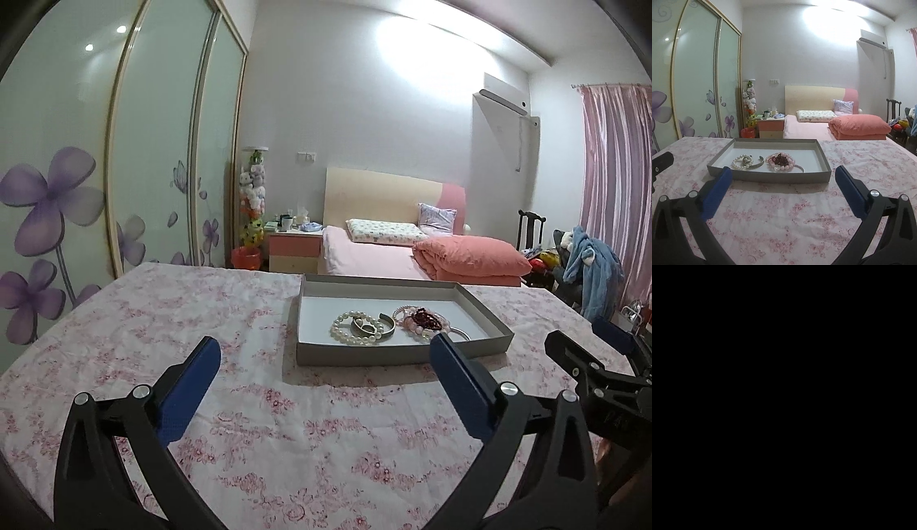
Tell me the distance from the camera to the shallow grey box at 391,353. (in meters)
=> 0.28 meters
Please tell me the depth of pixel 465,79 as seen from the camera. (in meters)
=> 1.90 meters
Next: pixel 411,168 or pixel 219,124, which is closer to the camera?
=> pixel 219,124
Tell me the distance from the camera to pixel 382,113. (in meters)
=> 2.06 meters
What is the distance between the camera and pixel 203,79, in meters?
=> 1.13 meters
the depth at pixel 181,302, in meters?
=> 0.38 meters
